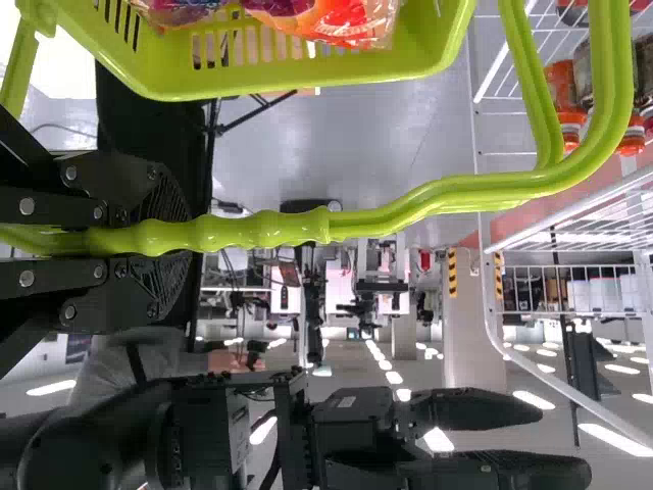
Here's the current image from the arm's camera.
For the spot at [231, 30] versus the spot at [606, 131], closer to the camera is the spot at [606, 131].
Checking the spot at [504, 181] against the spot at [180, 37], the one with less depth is the spot at [504, 181].
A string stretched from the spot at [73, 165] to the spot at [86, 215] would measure 1.7 cm.
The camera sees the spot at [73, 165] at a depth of 13.1 cm.
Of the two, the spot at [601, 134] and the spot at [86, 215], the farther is the spot at [601, 134].
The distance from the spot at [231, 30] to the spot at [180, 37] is 4.6 cm.
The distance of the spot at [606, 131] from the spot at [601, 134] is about 0.2 cm.
